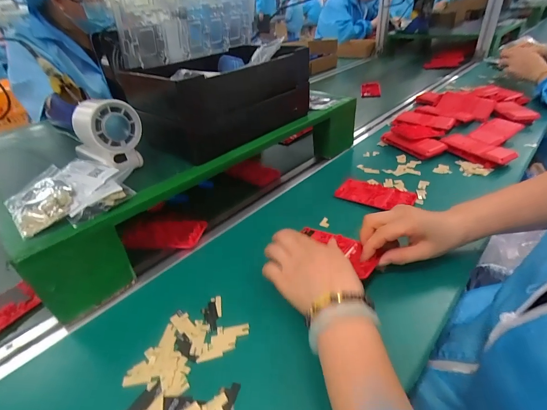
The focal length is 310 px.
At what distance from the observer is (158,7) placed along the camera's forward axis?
17.59 inches

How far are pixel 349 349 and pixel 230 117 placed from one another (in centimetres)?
34.3

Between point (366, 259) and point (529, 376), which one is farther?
point (366, 259)

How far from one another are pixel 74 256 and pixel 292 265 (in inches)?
8.91

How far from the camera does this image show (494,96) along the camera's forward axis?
0.78m

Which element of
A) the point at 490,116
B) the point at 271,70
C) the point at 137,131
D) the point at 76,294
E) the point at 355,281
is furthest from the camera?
the point at 490,116

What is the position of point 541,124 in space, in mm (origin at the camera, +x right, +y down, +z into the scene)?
(607, -181, 696)

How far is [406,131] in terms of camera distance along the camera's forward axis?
0.65 meters

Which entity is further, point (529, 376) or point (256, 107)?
point (256, 107)

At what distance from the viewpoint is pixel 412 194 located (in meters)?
0.49

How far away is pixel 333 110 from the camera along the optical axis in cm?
57.1

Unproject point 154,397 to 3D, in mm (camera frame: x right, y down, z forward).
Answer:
(-107, 174, 275)

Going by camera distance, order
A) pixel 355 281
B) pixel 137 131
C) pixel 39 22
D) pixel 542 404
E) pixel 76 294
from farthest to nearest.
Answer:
pixel 39 22, pixel 137 131, pixel 76 294, pixel 355 281, pixel 542 404

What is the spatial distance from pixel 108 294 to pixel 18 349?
0.10m

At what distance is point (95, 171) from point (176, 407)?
0.28m

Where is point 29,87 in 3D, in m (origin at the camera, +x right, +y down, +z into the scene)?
(-0.668, -0.321, 0.843)

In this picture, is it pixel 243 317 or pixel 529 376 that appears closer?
pixel 529 376

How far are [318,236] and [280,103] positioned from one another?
22.3 cm

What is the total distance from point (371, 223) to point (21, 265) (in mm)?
362

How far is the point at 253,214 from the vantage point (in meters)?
0.50

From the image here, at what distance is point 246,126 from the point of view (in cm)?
47.2

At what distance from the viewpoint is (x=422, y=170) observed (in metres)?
0.57

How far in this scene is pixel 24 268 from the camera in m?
0.29
